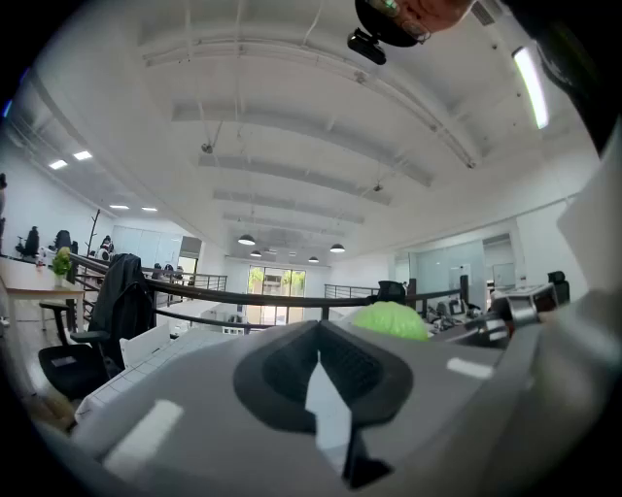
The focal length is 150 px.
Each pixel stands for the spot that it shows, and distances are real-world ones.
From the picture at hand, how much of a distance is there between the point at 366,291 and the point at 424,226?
2.685 meters

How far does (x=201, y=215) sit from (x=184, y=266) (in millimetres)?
1904

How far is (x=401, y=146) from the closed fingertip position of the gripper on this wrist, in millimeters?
3282

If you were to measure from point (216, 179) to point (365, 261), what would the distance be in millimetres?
5287

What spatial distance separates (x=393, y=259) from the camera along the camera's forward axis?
4.280 m

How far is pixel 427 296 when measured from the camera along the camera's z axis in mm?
1577

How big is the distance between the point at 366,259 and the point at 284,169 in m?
3.946

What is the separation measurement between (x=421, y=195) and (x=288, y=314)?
20.691 feet

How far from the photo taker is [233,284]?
5.273 m

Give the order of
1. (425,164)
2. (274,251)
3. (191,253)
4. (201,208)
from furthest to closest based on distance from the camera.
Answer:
(274,251)
(191,253)
(201,208)
(425,164)

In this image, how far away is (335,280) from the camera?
242.21 inches

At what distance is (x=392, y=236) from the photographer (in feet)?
12.974

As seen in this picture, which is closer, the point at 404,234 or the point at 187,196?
the point at 187,196

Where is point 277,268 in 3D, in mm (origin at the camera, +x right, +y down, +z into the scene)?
(-1464, 797, 5860)

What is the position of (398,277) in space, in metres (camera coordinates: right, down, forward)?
(2.891, 0.956, 4.513)

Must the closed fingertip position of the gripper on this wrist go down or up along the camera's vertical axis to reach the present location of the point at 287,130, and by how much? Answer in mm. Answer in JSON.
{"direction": "up", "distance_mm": 1955}

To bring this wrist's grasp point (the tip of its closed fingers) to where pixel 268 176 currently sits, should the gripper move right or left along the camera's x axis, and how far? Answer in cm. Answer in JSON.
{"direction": "left", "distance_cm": 107.5}

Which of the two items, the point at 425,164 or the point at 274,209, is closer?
the point at 425,164

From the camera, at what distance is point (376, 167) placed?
2784 millimetres

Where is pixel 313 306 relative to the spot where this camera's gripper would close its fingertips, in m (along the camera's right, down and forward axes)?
(-0.007, 0.395, 0.990)

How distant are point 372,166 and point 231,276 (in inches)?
232.70

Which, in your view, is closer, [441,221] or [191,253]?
[441,221]

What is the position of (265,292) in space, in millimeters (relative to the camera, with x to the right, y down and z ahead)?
(-1883, 1738, 5534)

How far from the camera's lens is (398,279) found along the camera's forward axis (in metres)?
4.489

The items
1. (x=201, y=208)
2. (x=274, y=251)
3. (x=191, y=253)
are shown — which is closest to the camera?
(x=201, y=208)

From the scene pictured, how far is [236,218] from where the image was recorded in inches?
182.05

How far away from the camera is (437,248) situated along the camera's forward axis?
4.014 metres
